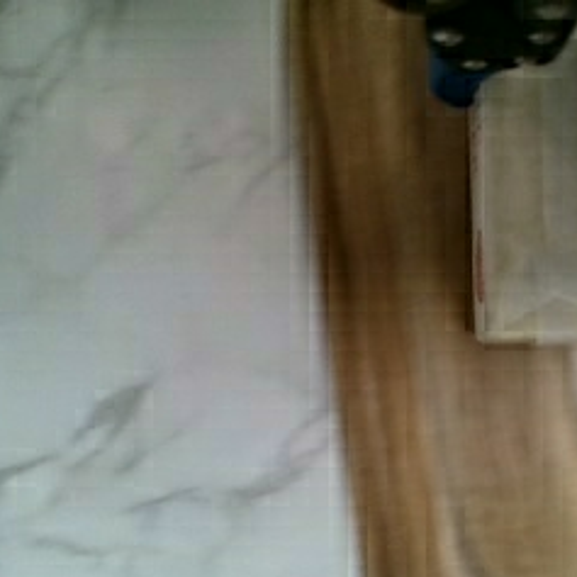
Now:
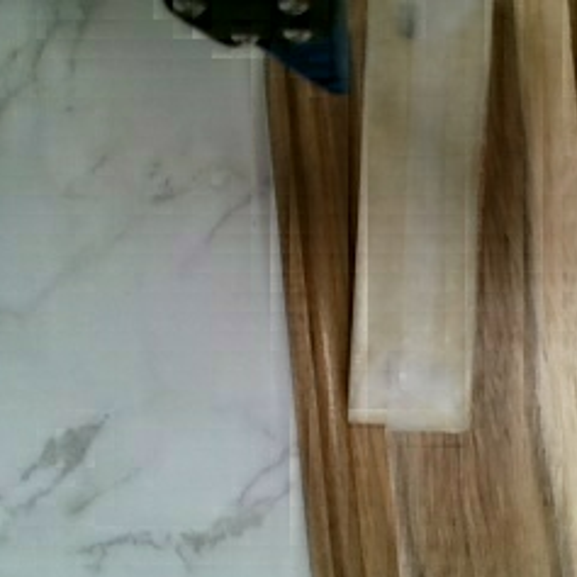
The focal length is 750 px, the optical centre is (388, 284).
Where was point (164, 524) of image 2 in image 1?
[208, 482]
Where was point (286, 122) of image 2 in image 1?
[309, 81]
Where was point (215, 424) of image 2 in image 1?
[253, 382]
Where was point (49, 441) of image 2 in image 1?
[98, 403]
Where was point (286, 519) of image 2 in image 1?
[324, 474]
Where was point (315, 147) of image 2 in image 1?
[338, 102]
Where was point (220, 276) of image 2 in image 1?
[253, 237]
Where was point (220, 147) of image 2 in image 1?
[249, 112]
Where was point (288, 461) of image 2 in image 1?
[327, 415]
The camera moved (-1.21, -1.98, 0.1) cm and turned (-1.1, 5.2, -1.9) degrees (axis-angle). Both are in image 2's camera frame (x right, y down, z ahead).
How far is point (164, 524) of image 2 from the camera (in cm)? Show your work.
Same point in image 1: (208, 482)
Lens distortion: small
Corrected for the turn = (208, 482) rotated by (1.1, -5.2, 1.9) degrees = (129, 464)
Shift in y = 464 - 524 = -60 px
Pixels from centre = 464 - 284 = 180 px
Depth = (focal length * move down - pixels from centre * move ahead) / shift = (750 * (-1.98) - 180 * 0.1) / (-60) = (-1485 - 18) / (-60) = -1503 / (-60) = 25.1 cm
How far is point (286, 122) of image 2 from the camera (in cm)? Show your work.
Same point in image 1: (309, 81)
Lens distortion: small
Corrected for the turn = (309, 81) rotated by (1.1, -5.2, 1.9) degrees = (246, 59)
Shift in y = 59 - 122 = -63 px
Pixels from centre = 59 - 284 = -225 px
Depth = (focal length * move down - pixels from centre * move ahead) / shift = (750 * (-1.98) - (-225) * 0.1) / (-63) = (-1485 - (-22.5)) / (-63) = -1462.5 / (-63) = 23.2 cm
